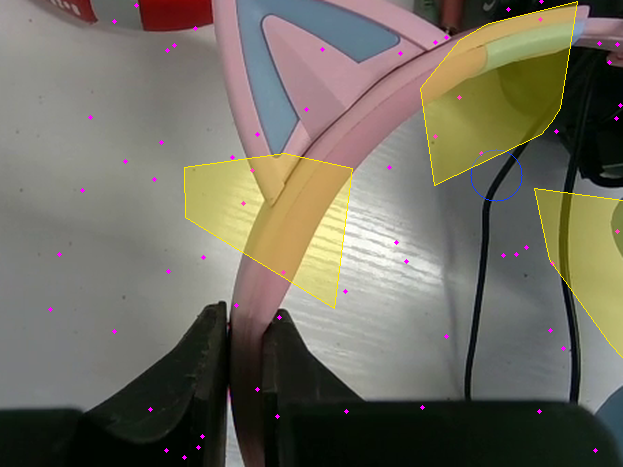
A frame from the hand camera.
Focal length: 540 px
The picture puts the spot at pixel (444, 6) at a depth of 8.3 in.
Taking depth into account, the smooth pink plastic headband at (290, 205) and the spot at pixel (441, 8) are 5.3 in apart.
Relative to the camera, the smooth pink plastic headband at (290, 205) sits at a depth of 4.7 in.
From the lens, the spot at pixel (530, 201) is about 9.3 in away.
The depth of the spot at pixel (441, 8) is 8.4 in.
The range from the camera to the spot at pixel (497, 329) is 9.4 in.
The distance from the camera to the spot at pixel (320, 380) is 3.6 in.
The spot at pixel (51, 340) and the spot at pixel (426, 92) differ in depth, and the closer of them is the spot at pixel (426, 92).
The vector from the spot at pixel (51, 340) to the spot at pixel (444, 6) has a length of 7.7 in.
